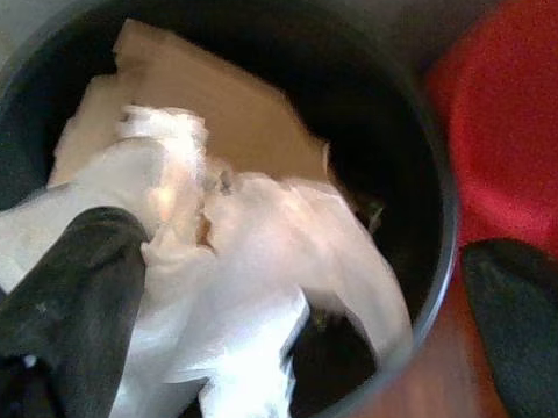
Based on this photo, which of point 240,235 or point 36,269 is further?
point 240,235

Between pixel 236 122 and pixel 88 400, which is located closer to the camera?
pixel 88 400

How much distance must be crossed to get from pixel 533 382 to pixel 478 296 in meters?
0.019

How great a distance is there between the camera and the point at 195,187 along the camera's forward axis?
0.112m

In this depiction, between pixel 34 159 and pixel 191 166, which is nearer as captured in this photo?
pixel 191 166

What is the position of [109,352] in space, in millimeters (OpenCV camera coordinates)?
(-28, 24, 77)

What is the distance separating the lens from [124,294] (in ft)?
0.269

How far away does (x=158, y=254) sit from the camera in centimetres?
9.8

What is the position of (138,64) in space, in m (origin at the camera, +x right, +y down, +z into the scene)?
(-0.103, -0.106, 0.343)

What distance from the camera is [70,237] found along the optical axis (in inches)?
3.11

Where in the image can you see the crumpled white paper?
(255, 285)

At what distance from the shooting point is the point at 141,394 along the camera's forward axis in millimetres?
98

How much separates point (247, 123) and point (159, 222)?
30.6 centimetres

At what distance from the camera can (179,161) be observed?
0.112 m

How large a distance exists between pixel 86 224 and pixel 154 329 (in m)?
0.030

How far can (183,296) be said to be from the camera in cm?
10.5

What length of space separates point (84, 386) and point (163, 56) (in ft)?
1.034

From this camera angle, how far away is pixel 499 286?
0.084 meters
